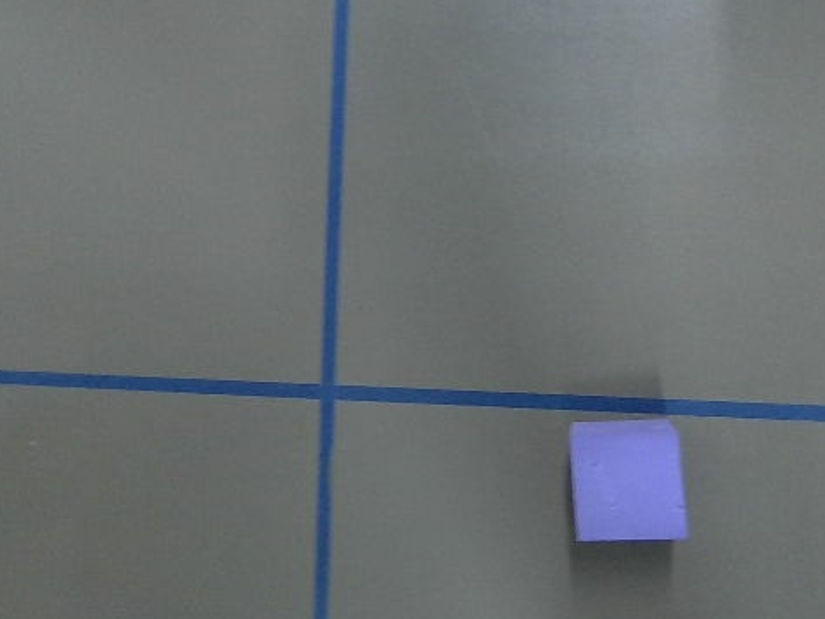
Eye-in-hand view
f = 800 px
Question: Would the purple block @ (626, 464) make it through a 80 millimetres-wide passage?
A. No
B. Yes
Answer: B. Yes

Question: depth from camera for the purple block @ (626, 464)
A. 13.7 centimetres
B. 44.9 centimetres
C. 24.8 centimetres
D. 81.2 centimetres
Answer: B. 44.9 centimetres

